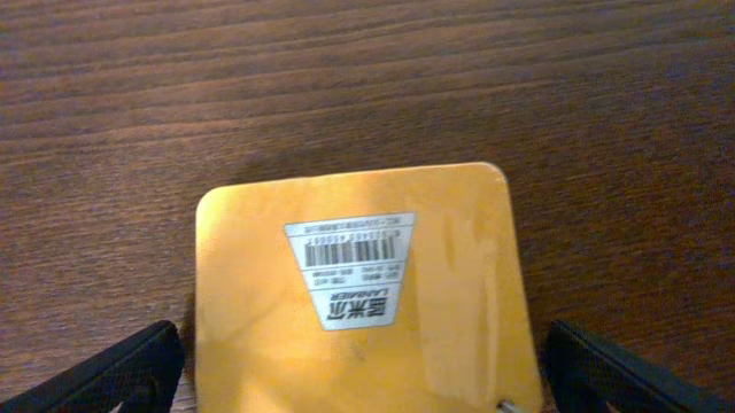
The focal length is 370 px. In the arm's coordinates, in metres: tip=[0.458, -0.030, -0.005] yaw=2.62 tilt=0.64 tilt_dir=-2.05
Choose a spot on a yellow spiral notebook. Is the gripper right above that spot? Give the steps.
Yellow spiral notebook: at (363, 316)
Spot straight below the gripper: (364, 338)
Offset right in the picture ≈ 0.000 m
Offset up in the picture ≈ 0.006 m
Picture right, in the arm's axes = (cos(yaw), sin(yaw)) = (cos(2.62), sin(2.62)) = (-0.867, 0.498)
Picture up, in the arm's axes = (-sin(yaw), cos(yaw)) = (-0.498, -0.867)
Move = offset right * picture right + offset up * picture up = 0.000 * (-0.867, 0.498) + 0.006 * (-0.498, -0.867) = (-0.003, -0.005) m
Target = tip + move = (0.458, -0.030) + (-0.003, -0.005) = (0.455, -0.035) m
Length of the move = sqrt((-0.003)^2 + (-0.005)^2) = 0.006 m
Lined up (within 0.02 m)? 0.006 < 0.02, so yes
